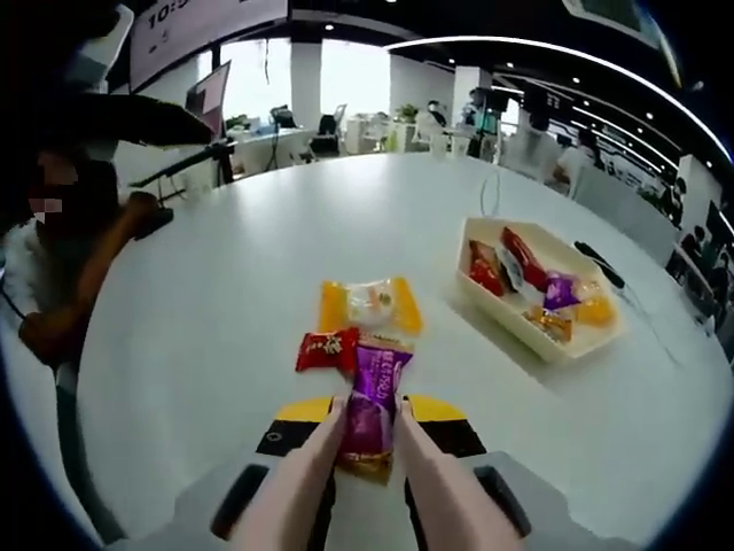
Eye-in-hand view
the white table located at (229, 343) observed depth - 158 mm
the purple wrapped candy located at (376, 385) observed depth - 127 mm
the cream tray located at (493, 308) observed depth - 169 mm
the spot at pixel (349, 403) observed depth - 118 mm
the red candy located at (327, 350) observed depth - 148 mm
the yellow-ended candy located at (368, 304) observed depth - 173 mm
